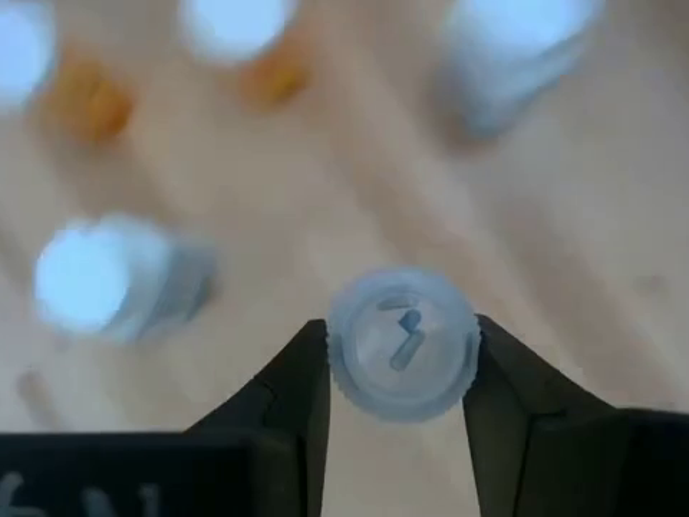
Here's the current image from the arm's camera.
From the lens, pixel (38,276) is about 7 inches away.
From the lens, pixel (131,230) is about 8 inches away.
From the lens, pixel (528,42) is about 7 inches away.
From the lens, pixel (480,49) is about 7 inches away.
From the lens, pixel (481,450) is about 3 inches away.
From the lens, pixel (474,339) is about 4 inches away.
